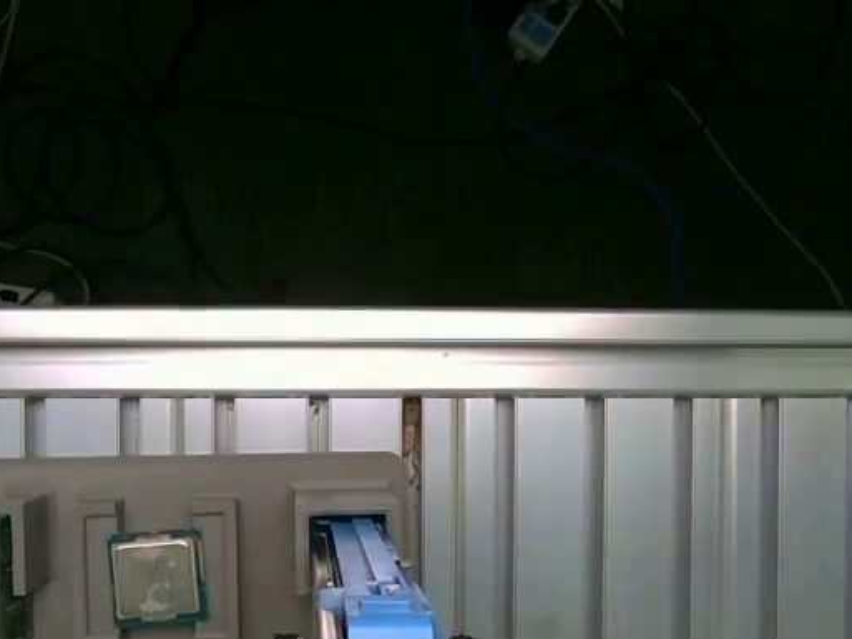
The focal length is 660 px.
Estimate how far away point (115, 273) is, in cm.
110.2
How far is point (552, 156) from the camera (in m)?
1.132
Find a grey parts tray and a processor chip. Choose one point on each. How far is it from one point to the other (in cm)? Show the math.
Grey parts tray: at (251, 505), depth ≈ 27.0 cm
Processor chip: at (156, 568), depth ≈ 25.8 cm
Offset across the image ≈ 4.2 cm
Depth offset = 27.0 − 25.8 = 1.2 cm
Total distance = √(offset across the image² + depth offset²) = √(4.2² + 1.2²) = 4.4 cm
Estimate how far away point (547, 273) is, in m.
1.137
